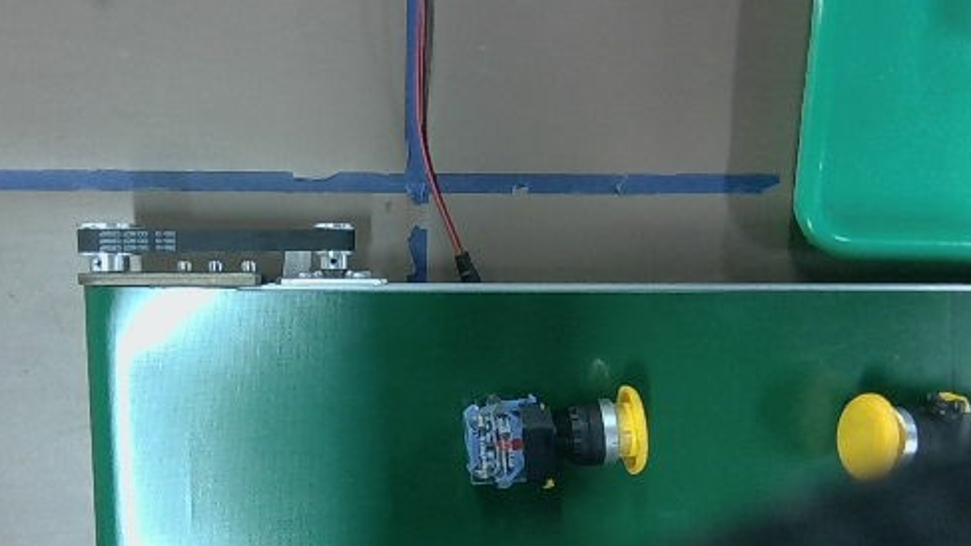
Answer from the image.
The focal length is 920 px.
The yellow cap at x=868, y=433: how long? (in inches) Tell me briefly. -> The object referred to as the yellow cap at x=868, y=433 is roughly 1.5 inches long.
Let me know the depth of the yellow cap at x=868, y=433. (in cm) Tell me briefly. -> The yellow cap at x=868, y=433 appears at a camera distance of 41.3 centimeters.
